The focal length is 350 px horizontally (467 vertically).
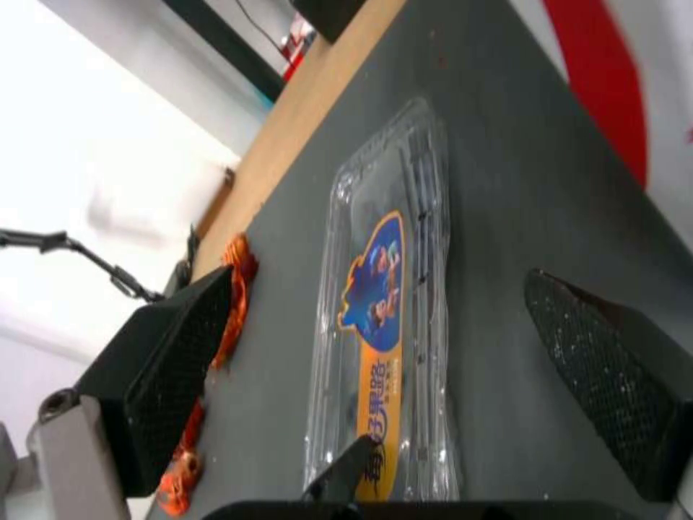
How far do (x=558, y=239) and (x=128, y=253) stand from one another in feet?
3.411

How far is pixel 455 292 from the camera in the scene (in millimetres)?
212

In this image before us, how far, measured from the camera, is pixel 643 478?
7.4 cm

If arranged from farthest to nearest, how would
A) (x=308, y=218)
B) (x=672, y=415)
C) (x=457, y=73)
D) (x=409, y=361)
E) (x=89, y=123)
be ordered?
(x=89, y=123)
(x=308, y=218)
(x=457, y=73)
(x=409, y=361)
(x=672, y=415)

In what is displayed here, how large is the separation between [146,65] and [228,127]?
18.3cm

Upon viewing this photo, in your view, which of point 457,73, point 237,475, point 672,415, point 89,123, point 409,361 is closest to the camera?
point 672,415

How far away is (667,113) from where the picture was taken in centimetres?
7.4

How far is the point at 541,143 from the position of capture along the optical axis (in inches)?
7.78

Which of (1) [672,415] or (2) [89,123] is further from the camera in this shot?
(2) [89,123]

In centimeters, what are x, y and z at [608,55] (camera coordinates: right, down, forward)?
(6.7, -4.0, 9.0)

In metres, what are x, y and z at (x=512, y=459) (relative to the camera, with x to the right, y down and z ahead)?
(0.074, 0.066, 0.156)

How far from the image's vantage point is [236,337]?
0.458m

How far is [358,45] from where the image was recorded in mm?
483

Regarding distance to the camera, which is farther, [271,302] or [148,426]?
[271,302]

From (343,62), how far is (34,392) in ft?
4.033

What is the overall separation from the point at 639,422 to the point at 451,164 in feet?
0.638

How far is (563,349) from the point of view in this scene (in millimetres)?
100

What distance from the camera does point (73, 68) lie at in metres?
0.661

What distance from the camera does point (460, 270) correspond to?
21.5cm

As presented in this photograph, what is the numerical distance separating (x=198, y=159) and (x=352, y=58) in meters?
0.426

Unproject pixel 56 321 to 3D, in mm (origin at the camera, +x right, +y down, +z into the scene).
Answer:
(-902, 137, 1078)

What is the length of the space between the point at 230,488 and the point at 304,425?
4.87 inches

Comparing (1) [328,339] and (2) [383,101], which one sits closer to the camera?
(1) [328,339]
